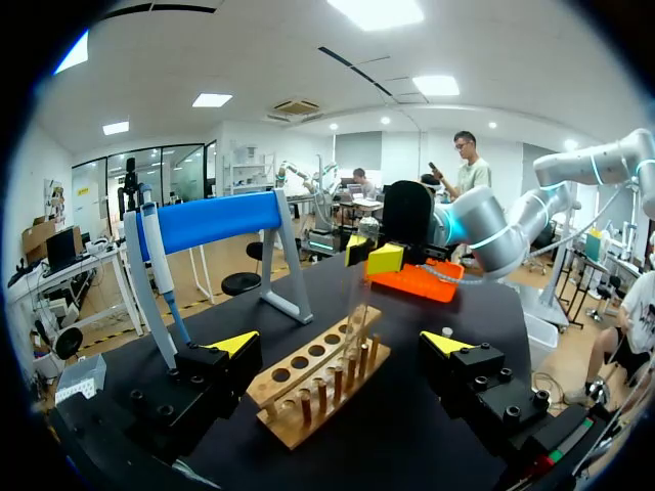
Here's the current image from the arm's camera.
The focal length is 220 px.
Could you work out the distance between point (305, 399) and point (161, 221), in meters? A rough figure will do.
0.30 m

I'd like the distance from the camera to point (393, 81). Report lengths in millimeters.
2306 mm

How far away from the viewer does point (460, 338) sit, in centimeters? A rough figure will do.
39 cm

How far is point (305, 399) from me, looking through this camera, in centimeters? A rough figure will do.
20 cm

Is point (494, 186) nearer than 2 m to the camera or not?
no

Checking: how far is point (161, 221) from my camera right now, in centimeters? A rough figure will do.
23 cm

